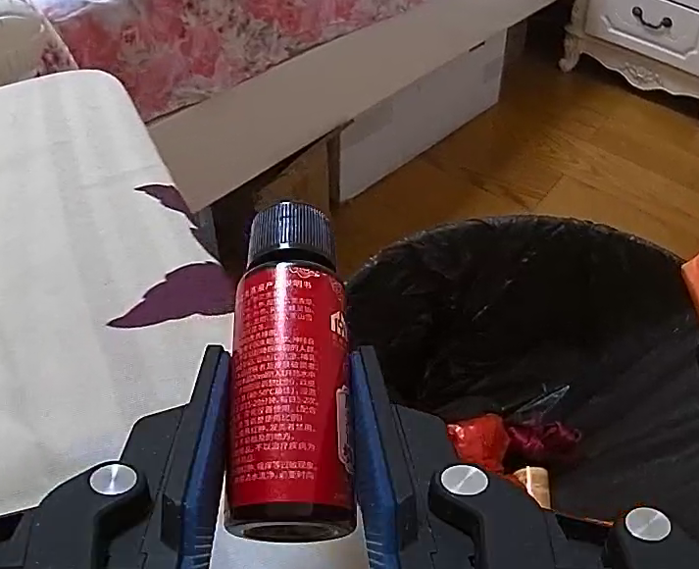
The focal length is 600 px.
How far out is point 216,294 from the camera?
0.708 ft

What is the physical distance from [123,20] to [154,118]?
0.141m

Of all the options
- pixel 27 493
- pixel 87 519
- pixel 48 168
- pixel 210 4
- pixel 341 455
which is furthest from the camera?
pixel 210 4

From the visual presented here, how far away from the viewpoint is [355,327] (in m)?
0.318

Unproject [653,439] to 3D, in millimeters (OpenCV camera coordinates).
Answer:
(177, 94, 314)

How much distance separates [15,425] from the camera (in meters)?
0.166

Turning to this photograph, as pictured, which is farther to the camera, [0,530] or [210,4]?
[210,4]

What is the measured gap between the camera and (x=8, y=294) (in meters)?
0.203

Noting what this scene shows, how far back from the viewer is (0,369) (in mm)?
179

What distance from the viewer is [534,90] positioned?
1660 mm

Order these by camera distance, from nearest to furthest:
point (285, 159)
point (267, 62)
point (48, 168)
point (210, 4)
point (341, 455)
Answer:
point (341, 455) < point (48, 168) < point (210, 4) < point (267, 62) < point (285, 159)

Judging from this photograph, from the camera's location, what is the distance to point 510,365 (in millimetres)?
386

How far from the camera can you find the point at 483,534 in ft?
0.235

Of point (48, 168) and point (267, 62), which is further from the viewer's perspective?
point (267, 62)

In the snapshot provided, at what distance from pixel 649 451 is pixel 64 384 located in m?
0.303

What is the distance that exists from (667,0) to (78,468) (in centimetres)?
179.7

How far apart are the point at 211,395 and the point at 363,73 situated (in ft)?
3.199

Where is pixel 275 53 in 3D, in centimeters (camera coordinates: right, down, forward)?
(-10.1, -32.6, 81.0)

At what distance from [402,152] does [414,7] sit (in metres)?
0.379

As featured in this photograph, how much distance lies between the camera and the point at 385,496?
8.1 cm

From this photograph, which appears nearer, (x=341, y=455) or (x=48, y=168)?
(x=341, y=455)

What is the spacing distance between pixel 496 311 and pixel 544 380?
0.195 feet

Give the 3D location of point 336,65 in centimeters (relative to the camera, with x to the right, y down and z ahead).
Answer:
(-1.7, -35.2, 93.4)
